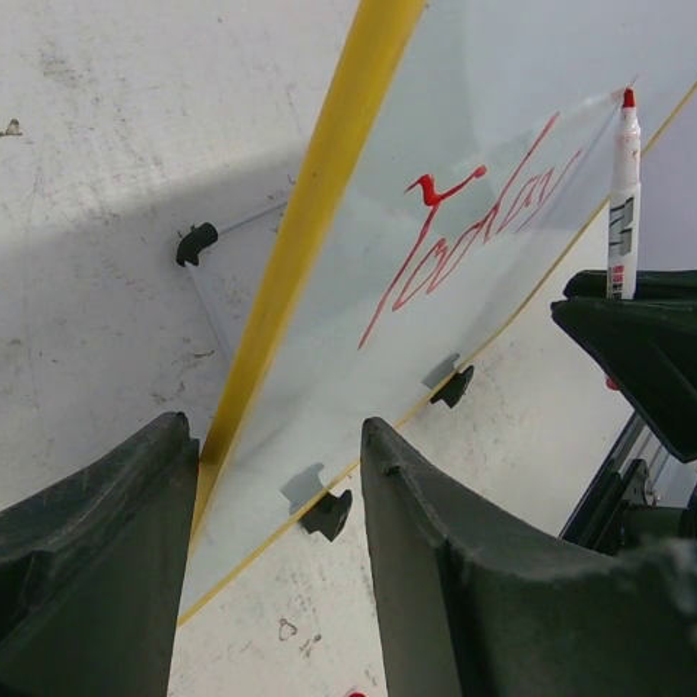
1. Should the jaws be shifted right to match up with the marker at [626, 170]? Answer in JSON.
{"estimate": true}
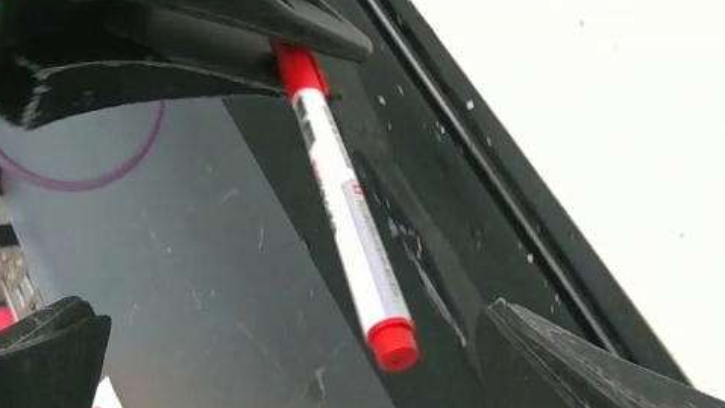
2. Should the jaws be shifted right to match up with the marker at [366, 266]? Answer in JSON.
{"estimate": true}
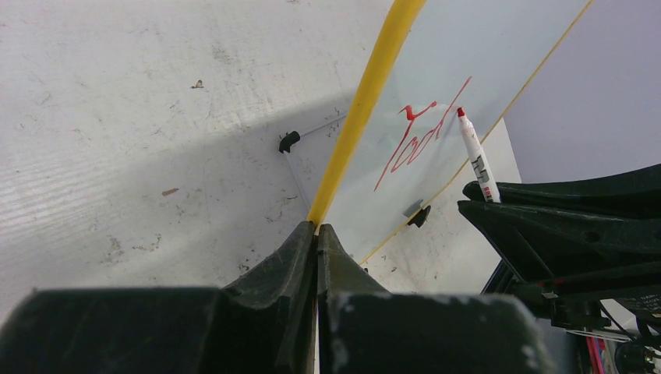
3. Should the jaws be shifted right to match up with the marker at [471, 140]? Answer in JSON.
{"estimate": true}
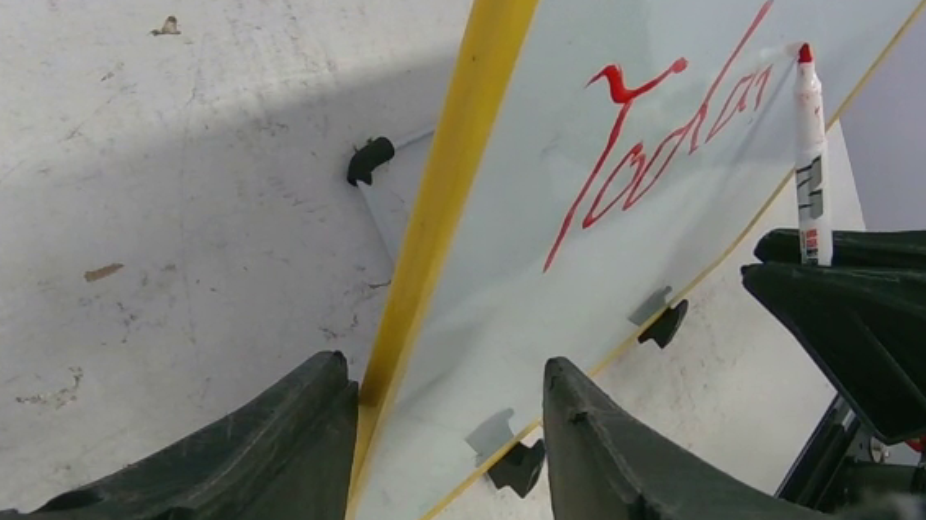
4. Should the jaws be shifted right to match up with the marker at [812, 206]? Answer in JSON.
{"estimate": true}
